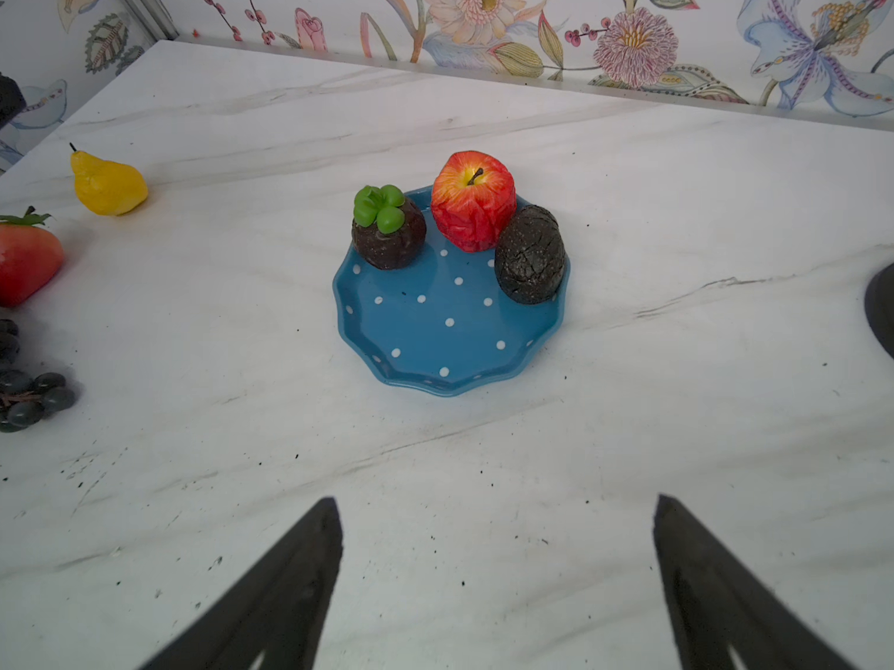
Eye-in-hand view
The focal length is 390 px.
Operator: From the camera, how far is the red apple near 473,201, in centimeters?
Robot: 30.3
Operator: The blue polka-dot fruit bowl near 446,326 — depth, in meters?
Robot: 0.324
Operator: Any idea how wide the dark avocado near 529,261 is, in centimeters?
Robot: 5.3
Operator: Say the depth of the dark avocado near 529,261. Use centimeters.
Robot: 28.6
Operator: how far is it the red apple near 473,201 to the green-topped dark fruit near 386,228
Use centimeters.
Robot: 7.1
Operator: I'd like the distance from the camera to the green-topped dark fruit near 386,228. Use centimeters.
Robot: 30.9
